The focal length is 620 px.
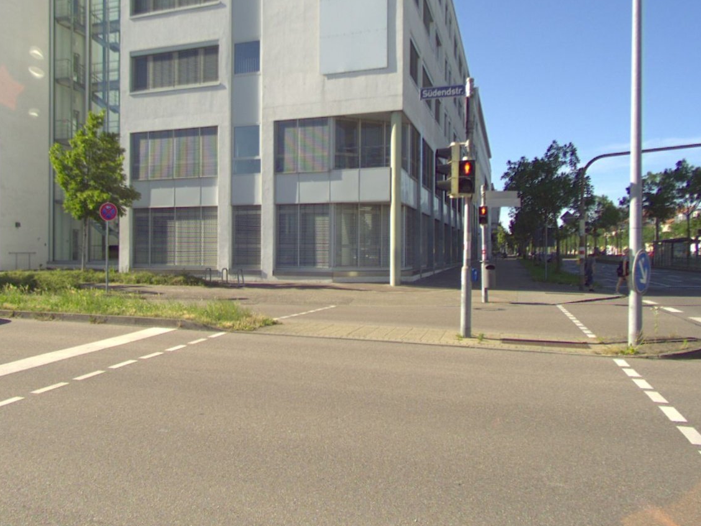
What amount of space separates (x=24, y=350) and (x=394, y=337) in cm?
587

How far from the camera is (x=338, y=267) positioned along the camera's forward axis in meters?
26.1

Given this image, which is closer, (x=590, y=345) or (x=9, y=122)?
(x=590, y=345)

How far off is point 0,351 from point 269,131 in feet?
62.7

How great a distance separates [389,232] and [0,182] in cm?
2059

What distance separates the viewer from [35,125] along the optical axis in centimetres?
3295

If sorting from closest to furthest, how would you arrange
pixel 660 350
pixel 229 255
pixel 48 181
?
pixel 660 350, pixel 229 255, pixel 48 181

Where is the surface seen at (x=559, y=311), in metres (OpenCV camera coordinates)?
(5.43, 1.23, 17.61)

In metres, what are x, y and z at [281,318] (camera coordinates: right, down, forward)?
(-1.57, 1.22, 14.15)

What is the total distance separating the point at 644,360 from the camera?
353 inches

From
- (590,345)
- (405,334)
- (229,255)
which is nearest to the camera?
(590,345)

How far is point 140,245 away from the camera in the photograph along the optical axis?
28.1 meters

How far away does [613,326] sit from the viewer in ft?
44.4

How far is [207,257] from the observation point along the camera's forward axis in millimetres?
27268

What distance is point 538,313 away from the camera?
1651 cm

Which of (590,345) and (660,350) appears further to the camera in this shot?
(590,345)

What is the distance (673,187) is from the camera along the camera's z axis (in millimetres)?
59583

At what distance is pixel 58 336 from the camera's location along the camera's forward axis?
33.1 feet

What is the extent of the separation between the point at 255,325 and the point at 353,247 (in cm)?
1517

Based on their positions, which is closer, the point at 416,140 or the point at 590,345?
the point at 590,345

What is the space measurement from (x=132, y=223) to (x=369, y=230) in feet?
36.6

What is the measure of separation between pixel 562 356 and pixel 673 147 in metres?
20.0

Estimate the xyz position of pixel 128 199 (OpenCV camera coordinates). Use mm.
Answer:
(-8915, -2485, 23975)
